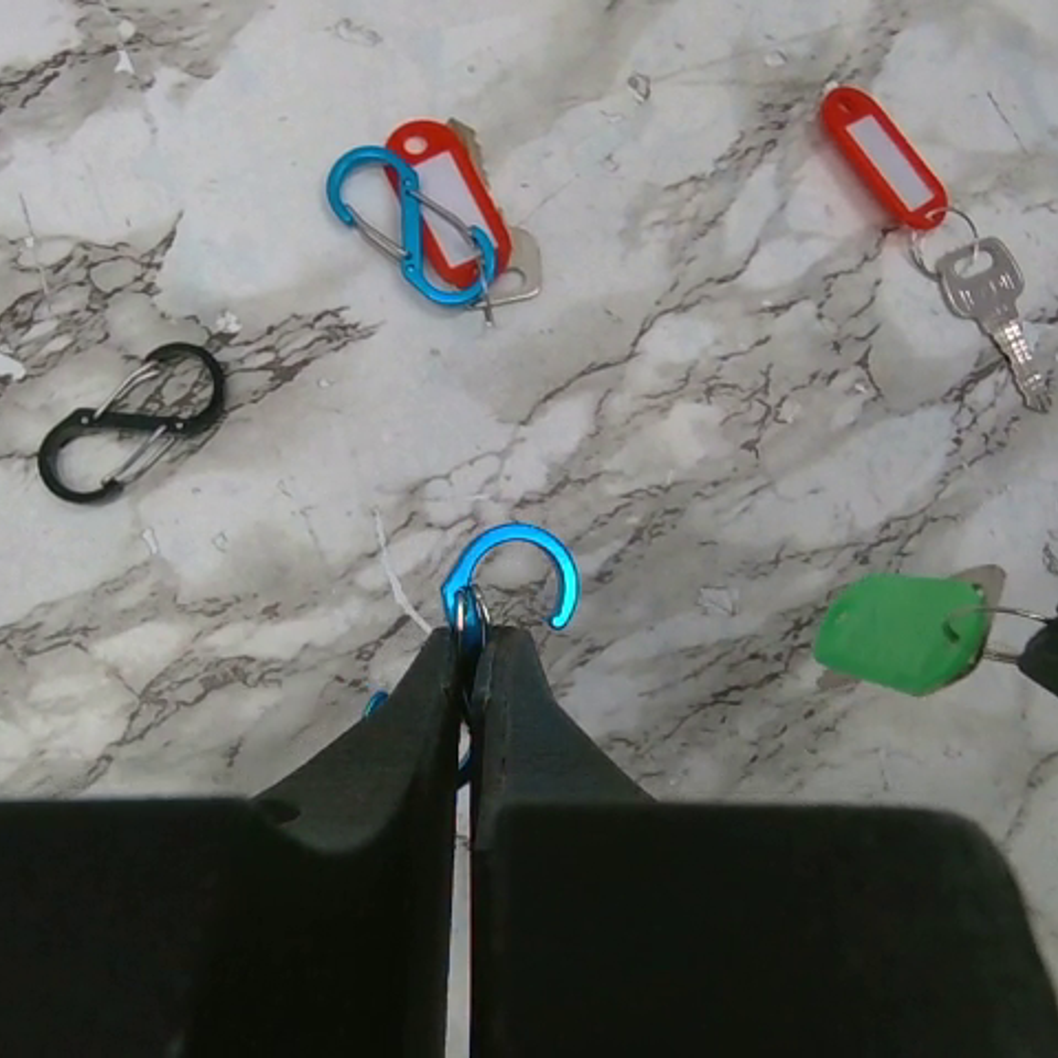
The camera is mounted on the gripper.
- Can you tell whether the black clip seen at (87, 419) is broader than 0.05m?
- No
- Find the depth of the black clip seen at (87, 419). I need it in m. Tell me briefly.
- The depth of the black clip seen at (87, 419) is 0.211m.
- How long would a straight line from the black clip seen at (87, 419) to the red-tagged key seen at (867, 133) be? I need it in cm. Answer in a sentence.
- In the real scene, the black clip seen at (87, 419) and the red-tagged key seen at (867, 133) are separated by 22.6cm, point to point.
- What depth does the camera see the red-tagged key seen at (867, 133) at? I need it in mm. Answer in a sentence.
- Along the camera's viewing axis, the red-tagged key seen at (867, 133) is 245mm out.
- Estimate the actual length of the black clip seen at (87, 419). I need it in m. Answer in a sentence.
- End to end, the black clip seen at (87, 419) spans about 0.051m.
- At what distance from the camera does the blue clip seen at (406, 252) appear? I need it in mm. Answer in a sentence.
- From the viewpoint of this photo, the blue clip seen at (406, 252) is 223mm away.
